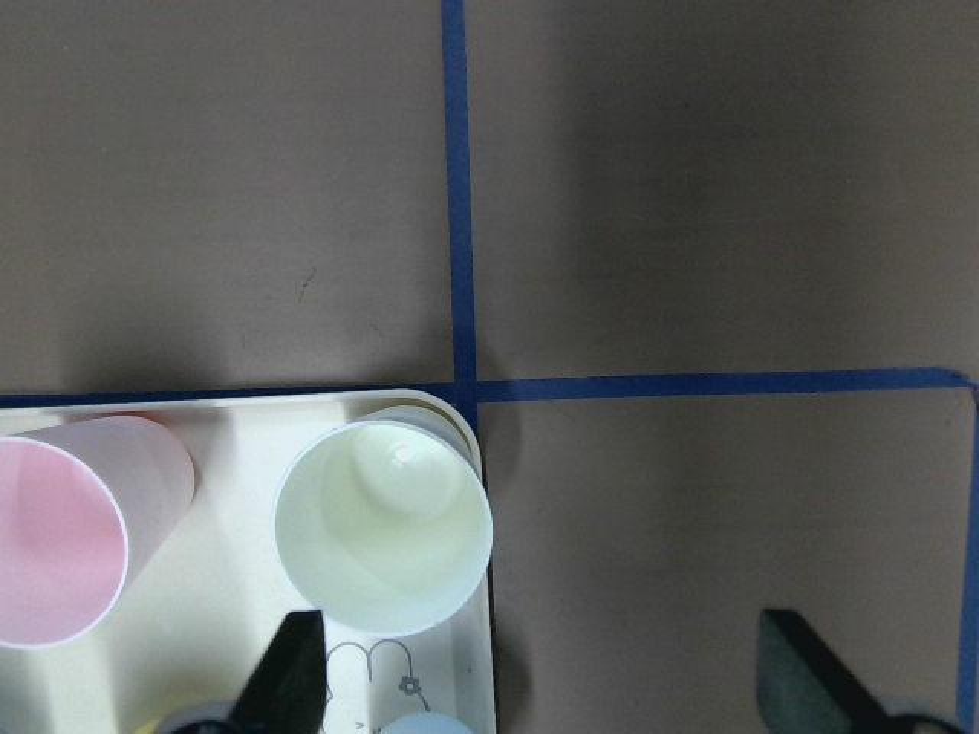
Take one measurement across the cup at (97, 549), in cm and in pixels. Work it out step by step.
Physical span: about 7.9 cm
Endpoints: (97, 419), (97, 623)
Span in the image = 623 - 419 = 204 px
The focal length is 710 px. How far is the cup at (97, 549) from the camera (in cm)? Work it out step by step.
Distance = focal length * physical span / span in the image = 710 * 7.9 / 204 = 27.5 cm
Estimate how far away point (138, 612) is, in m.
0.34
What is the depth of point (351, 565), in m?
0.29
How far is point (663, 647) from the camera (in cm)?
34.2
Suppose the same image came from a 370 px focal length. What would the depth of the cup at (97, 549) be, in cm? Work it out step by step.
Distance = focal length * physical span / span in the image = 370 * 7.9 / 204 = 14.3 cm
